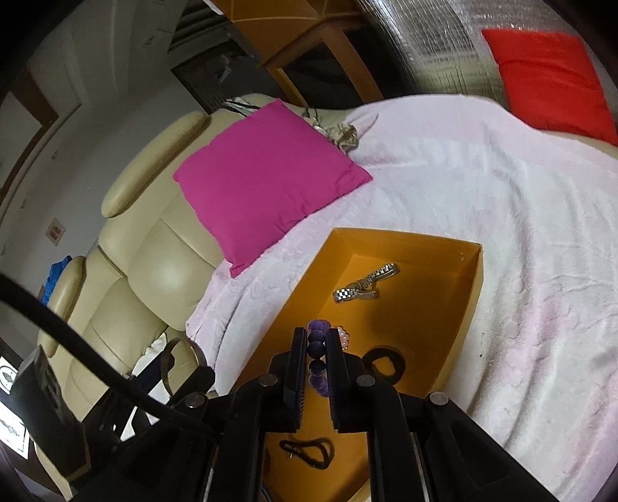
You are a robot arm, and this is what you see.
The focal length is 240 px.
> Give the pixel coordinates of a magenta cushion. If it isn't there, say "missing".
(266, 178)
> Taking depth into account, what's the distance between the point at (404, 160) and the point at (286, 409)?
53.6 cm
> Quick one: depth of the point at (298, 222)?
49.9 cm
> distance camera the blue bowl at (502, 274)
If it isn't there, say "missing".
missing
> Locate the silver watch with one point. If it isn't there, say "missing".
(363, 287)
